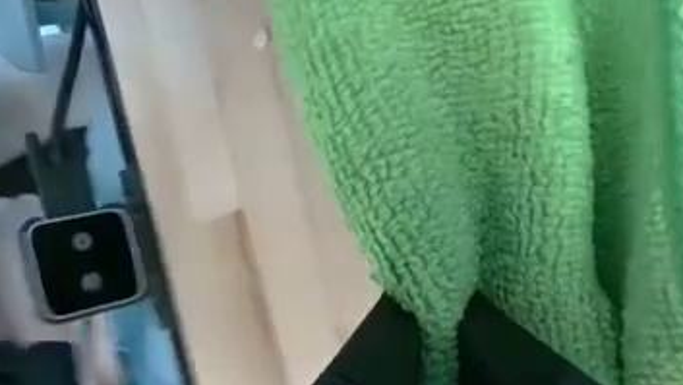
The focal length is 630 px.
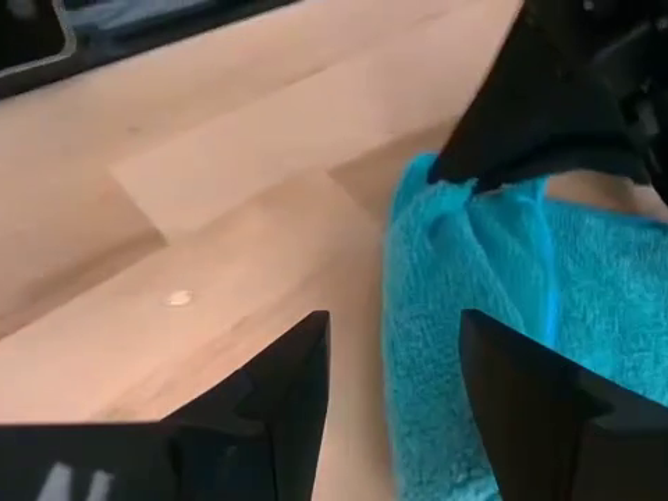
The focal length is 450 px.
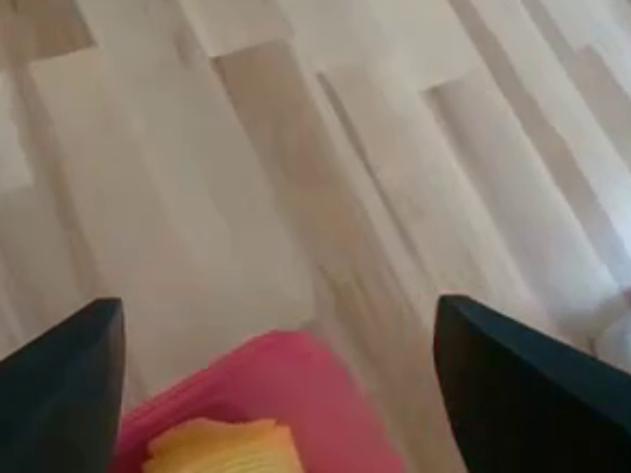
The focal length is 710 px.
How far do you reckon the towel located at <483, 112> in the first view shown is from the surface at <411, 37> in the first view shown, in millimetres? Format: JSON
{"value_mm": 17}
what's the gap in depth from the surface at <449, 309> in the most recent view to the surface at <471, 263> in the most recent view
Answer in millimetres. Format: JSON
{"value_mm": 210}
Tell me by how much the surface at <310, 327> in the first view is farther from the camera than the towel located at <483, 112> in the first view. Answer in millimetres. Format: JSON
{"value_mm": 95}
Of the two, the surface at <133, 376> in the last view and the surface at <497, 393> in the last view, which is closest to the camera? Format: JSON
{"value": "surface at <497, 393> in the last view"}
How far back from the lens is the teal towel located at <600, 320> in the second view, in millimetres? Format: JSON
{"value_mm": 162}
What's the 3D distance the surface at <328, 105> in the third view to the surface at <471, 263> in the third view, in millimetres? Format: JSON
{"value_mm": 93}
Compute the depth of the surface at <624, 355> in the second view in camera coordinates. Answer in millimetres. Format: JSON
{"value_mm": 157}
